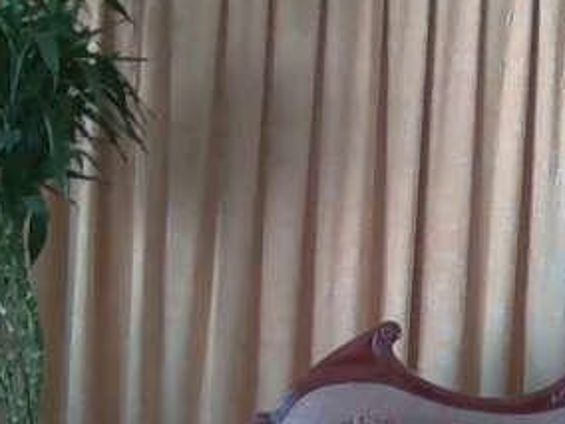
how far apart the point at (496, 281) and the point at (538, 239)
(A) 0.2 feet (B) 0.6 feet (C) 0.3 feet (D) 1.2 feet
B
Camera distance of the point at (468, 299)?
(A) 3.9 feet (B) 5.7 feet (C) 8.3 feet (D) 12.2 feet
C
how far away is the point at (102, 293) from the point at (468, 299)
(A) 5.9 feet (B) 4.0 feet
B
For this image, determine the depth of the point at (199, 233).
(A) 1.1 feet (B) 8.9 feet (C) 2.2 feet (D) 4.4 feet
B
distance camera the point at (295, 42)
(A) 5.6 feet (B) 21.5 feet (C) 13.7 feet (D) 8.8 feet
D
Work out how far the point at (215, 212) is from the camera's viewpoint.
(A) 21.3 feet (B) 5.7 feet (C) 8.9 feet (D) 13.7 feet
C
